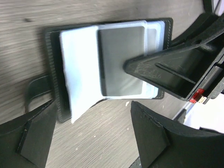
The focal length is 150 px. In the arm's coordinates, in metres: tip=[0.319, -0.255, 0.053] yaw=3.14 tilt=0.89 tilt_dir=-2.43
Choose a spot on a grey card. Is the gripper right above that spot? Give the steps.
Grey card: pixel (121, 61)
Going straight down, the gripper lands at: (73, 93)
Error right in the image ≈ 0.056 m
Error up in the image ≈ 0.032 m
Image right, in the arm's axes = (cos(yaw), sin(yaw)) = (cos(3.14), sin(3.14)) = (-1.000, 0.002)
Image up, in the arm's axes = (-sin(yaw), cos(yaw)) = (-0.002, -1.000)
Move = error right × image right + error up × image up = 0.056 × (-1.000, 0.002) + 0.032 × (-0.002, -1.000) = (-0.056, -0.032) m
Target = tip + move = (0.319, -0.255) + (-0.056, -0.032) = (0.263, -0.287) m
Distance to move = √((-0.056)² + (-0.032)²) = 0.064 m
Lined up (within 0.02 m)? 0.064 ≥ 0.02, so no
